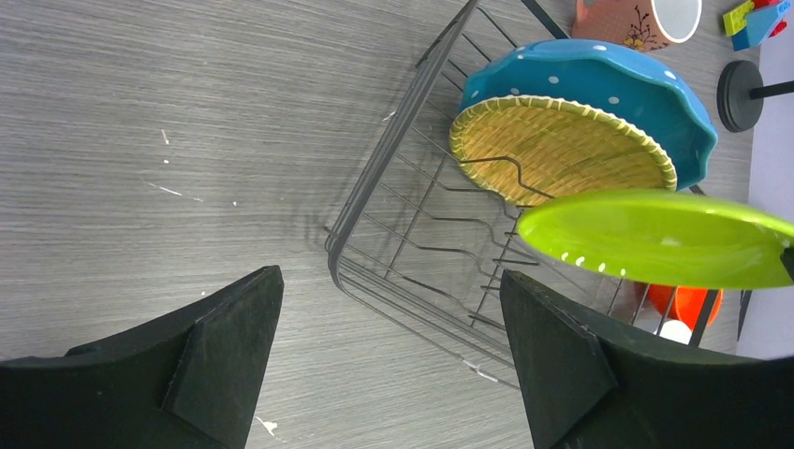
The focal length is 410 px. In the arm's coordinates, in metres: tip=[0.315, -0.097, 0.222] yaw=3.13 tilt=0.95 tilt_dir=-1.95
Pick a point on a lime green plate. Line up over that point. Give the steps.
Lime green plate: pixel (663, 238)
Where the gripper would land: (279, 245)
Gap right in the picture ≈ 0.174 m
Gap up in the picture ≈ 0.011 m
Picture right, in the arm's axes = (cos(yaw), sin(yaw)) = (cos(3.13), sin(3.13)) = (-1.000, 0.012)
Picture up, in the arm's axes = (-sin(yaw), cos(yaw)) = (-0.012, -1.000)
Move = gap right × picture right + gap up × picture up = 0.174 × (-1.000, 0.012) + 0.011 × (-0.012, -1.000) = (-0.174, -0.009) m
Goal = tip + move = (0.315, -0.097) + (-0.174, -0.009) = (0.141, -0.106) m
Length of the move = √((-0.174)² + (-0.009)²) = 0.174 m
Lined up before moving (within 0.02 m)? 0.174 ≥ 0.02, so no
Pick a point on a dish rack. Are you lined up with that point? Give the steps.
Dish rack: pixel (422, 242)
Where the gripper would land: (279, 245)
Gap right in the picture ≈ 0.136 m
Gap up in the picture ≈ 0.000 m
Picture right, in the arm's axes = (cos(yaw), sin(yaw)) = (cos(3.13), sin(3.13)) = (-1.000, 0.012)
Picture up, in the arm's axes = (-sin(yaw), cos(yaw)) = (-0.012, -1.000)
Move = gap right × picture right + gap up × picture up = 0.136 × (-1.000, 0.012) + 0.000 × (-0.012, -1.000) = (-0.136, 0.002) m
Goal = tip + move = (0.315, -0.097) + (-0.136, 0.002) = (0.179, -0.095) m
Length of the move = √((-0.136)² + 0.002²) = 0.136 m
Lined up (within 0.02 m)? 0.136 ≥ 0.02, so no
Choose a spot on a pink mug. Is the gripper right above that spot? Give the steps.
Pink mug: pixel (646, 25)
Where the gripper would land: (279, 245)
Gap right in the picture ≈ 0.325 m
Gap up in the picture ≈ 0.210 m
Picture right, in the arm's axes = (cos(yaw), sin(yaw)) = (cos(3.13), sin(3.13)) = (-1.000, 0.012)
Picture up, in the arm's axes = (-sin(yaw), cos(yaw)) = (-0.012, -1.000)
Move = gap right × picture right + gap up × picture up = 0.325 × (-1.000, 0.012) + 0.210 × (-0.012, -1.000) = (-0.328, -0.206) m
Goal = tip + move = (0.315, -0.097) + (-0.328, -0.206) = (-0.013, -0.303) m
Length of the move = √((-0.328)² + (-0.206)²) = 0.387 m
Lined up (within 0.02 m)? 0.387 ≥ 0.02, so no
